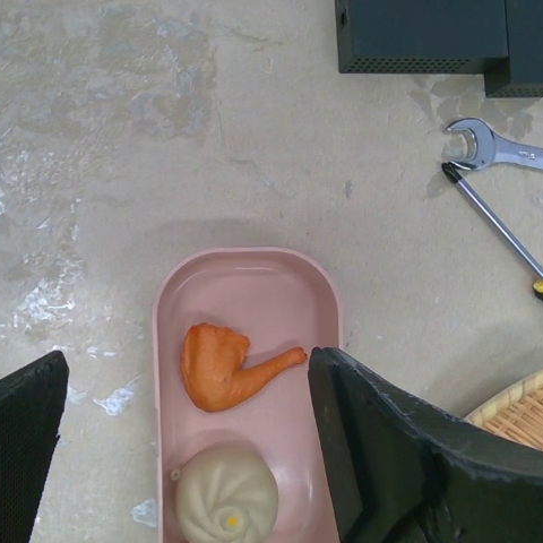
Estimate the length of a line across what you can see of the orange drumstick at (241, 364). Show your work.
Actual span ≈ 4.1 cm
Opposite edges: (229, 409), (248, 338)
Span in the image = √((248 − 229)² + (409 − 338)²) = 73 px
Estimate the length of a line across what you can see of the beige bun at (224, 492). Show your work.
Actual span ≈ 5.6 cm
Opposite edges: (175, 492), (277, 492)
Span in the image = 277 − 175 = 102 px
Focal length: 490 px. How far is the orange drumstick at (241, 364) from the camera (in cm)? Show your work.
Depth = focal length × actual span ÷ span in the image = 490 × 4.1 ÷ 73 = 27.5 cm
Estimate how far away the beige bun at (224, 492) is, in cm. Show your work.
Depth = focal length × actual span ÷ span in the image = 490 × 5.6 ÷ 102 = 26.9 cm
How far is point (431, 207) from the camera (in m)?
0.314
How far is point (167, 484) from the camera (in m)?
0.269
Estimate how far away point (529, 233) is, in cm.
32.1
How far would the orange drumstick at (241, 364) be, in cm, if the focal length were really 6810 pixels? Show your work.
Depth = focal length × actual span ÷ span in the image = 6810 × 4.1 ÷ 73 = 382.5 cm
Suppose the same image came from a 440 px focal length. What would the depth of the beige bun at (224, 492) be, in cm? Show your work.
Depth = focal length × actual span ÷ span in the image = 440 × 5.6 ÷ 102 = 24.2 cm
